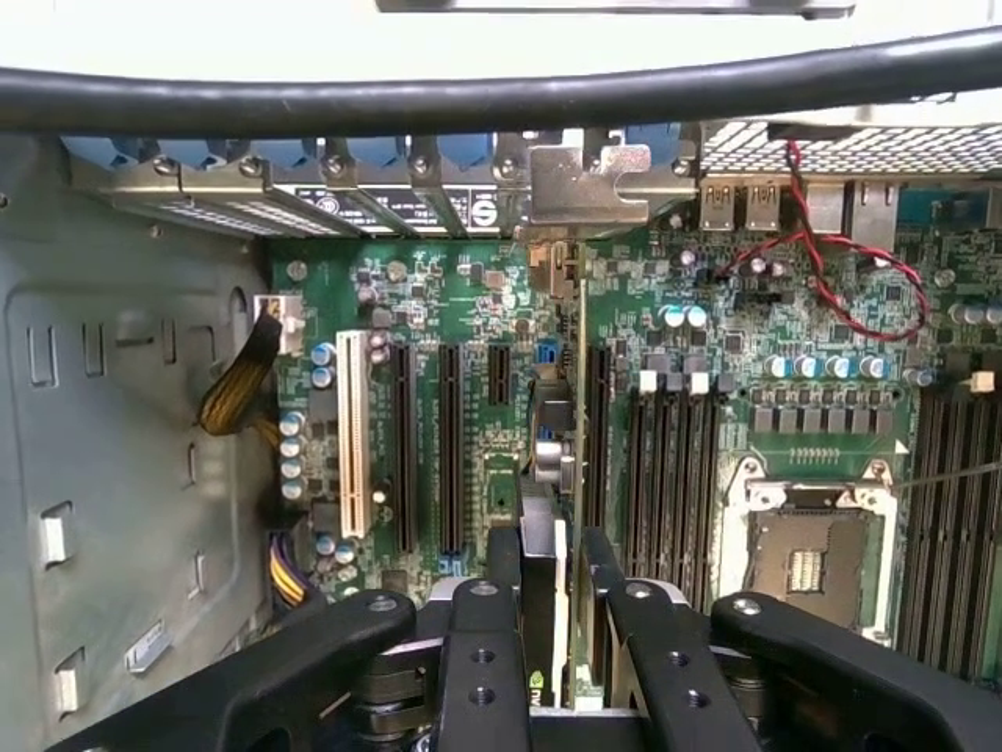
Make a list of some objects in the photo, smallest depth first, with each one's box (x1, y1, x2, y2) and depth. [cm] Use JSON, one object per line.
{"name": "metal bracket", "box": [409, 136, 468, 240], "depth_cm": 14.2}
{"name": "metal bracket", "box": [321, 138, 420, 238], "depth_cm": 14.4}
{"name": "black and yellow cable", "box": [197, 312, 282, 436], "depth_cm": 19.5}
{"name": "black and yellow cable", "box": [269, 551, 305, 608], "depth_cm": 23.6}
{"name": "white PCI slot", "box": [335, 331, 373, 537], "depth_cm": 25.0}
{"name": "black memory slot", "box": [654, 393, 681, 581], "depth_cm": 25.0}
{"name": "black memory slot", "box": [438, 345, 465, 555], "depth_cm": 25.4}
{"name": "black memory slot", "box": [488, 343, 512, 406], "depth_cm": 25.5}
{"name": "black memory slot", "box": [584, 346, 612, 528], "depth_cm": 25.7}
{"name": "black memory slot", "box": [687, 395, 720, 609], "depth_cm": 25.8}
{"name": "green motherboard", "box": [269, 210, 1002, 644], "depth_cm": 26.2}
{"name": "black memory slot", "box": [643, 392, 673, 577], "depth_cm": 26.2}
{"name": "black memory slot", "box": [391, 345, 418, 553], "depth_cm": 26.3}
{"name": "black memory slot", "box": [669, 395, 692, 594], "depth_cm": 26.3}
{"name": "black memory slot", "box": [623, 392, 650, 577], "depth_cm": 26.4}

